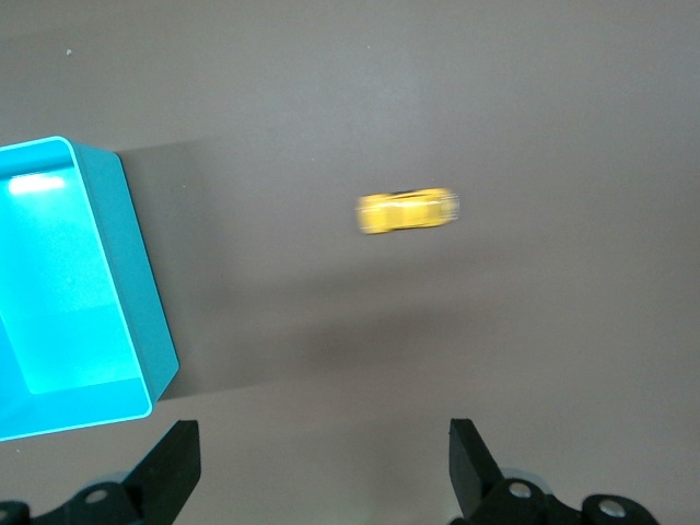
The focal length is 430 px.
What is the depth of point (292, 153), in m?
0.521
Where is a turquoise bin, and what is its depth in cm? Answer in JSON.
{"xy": [89, 358], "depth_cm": 58.4}
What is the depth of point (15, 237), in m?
0.548
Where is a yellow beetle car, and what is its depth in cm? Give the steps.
Pixel: (431, 207)
Endpoints: (358, 216), (458, 203)
Size in pixels = √((458 − 358)² + (216 − 203)²) = 101 px
True size ≈ 12.6 cm
Depth = focal length × true size ÷ size in pixels = 430 × 12.6 ÷ 101 = 53.6 cm
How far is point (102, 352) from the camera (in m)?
0.582
